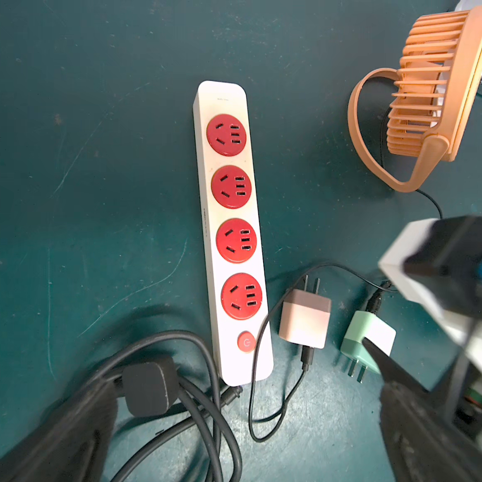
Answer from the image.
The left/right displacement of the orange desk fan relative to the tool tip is 0.171 m to the right.
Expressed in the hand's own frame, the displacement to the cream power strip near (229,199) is 0.017 m to the left, 0.011 m up and 0.165 m forward.
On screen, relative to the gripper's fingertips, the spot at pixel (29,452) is lower.
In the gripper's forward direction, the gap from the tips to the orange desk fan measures 0.221 m.
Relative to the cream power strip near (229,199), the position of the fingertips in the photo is lower.
